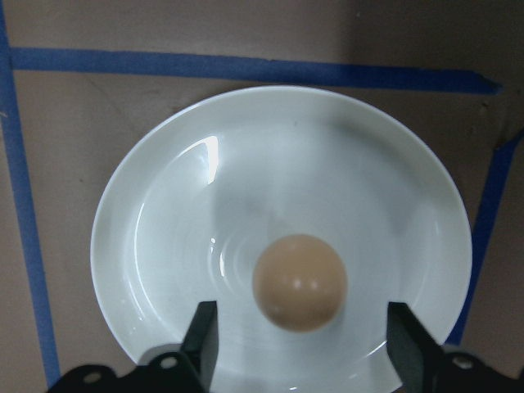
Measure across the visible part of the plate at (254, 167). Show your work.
Real size ~ 18.3 cm
Opposite edges: (92, 239), (470, 239)
Apparent size = 470 - 92 = 378 px
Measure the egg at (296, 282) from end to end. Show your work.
Real size ~ 5.1 cm
Opposite edges: (252, 282), (347, 282)
Apparent size = 347 - 252 = 95 px
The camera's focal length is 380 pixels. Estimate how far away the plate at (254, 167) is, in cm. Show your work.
Depth = focal length * real size / apparent size = 380 * 18.3 / 378 = 18.4 cm
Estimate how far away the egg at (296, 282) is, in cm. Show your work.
Depth = focal length * real size / apparent size = 380 * 5.1 / 95 = 20.4 cm
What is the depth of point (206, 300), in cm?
20.9
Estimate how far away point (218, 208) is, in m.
0.19
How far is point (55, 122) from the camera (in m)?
0.18
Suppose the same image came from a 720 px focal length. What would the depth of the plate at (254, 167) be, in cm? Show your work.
Depth = focal length * real size / apparent size = 720 * 18.3 / 378 = 34.9 cm
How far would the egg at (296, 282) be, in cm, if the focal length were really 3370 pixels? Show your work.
Depth = focal length * real size / apparent size = 3370 * 5.1 / 95 = 180.9 cm
